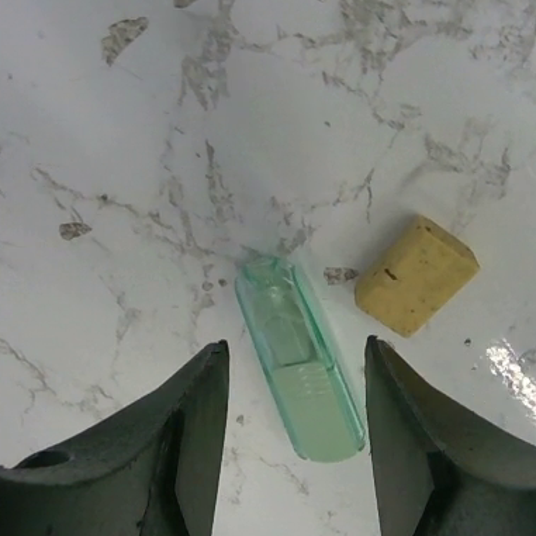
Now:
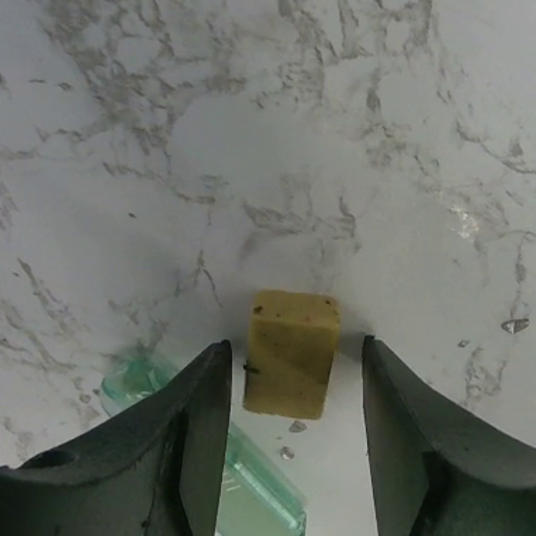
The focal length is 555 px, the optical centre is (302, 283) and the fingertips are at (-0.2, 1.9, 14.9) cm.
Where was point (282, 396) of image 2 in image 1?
[396, 307]
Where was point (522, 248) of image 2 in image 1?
out of view
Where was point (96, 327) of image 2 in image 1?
[249, 219]
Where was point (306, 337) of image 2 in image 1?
[453, 265]
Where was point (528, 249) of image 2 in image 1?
out of view
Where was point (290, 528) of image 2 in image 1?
[358, 436]
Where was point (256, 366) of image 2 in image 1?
[396, 277]
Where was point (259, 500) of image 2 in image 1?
[342, 400]
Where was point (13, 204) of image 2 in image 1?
[225, 89]
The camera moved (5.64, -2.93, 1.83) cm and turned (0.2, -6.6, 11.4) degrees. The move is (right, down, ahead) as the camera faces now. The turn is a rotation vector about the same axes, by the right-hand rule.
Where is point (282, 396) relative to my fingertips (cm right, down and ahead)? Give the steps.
Match in image 1: (396, 307)
Lens distortion: small
With the camera's turn undone = (396, 307) rotated by (-0.2, 6.6, -11.4) degrees = (466, 284)
Shift in x = 466 - 282 = 184 px
Pixels from centre = 466 - 302 = 164 px
Depth = (focal length * move right - pixels from centre * move ahead) / shift = (555 * 5.64 - 164 * 1.83) / 184 = (3130.2 - 300.12) / 184 = 2830.08 / 184 = 15.4 cm
Right of the camera = (x - centre x) * depth / focal length = (282 - 302) * 15.4 / 555 = -0.6 cm
Down from the camera = (y - centre y) * depth / focal length = (396 - 283) * 15.4 / 555 = 3.1 cm
From the fingertips = (right, down, depth) - fingertips = (-0.6, 3.1, 15.4) - (-0.2, 1.9, 14.9) = (-0.4, 1.2, 0.5) cm
Is that point where the fingertips would close? maybe
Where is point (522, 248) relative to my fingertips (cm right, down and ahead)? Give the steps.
Match in image 1: out of view, so can't triangulate
Depth ≈ 13.2 cm
Right of the camera = (x - centre x) * depth / focal length = (522 - 302) * 13.2 / 555 = 5.2 cm
Down from the camera = (y - centre y) * depth / focal length = (248 - 283) * 13.2 / 555 = -0.8 cm
From the fingertips = (right, down, depth) - fingertips = (5.2, -0.8, 13.2) - (-0.2, 1.9, 14.9) = (5.4, -2.7, -1.7) cm
Is that point where the fingertips would close? no
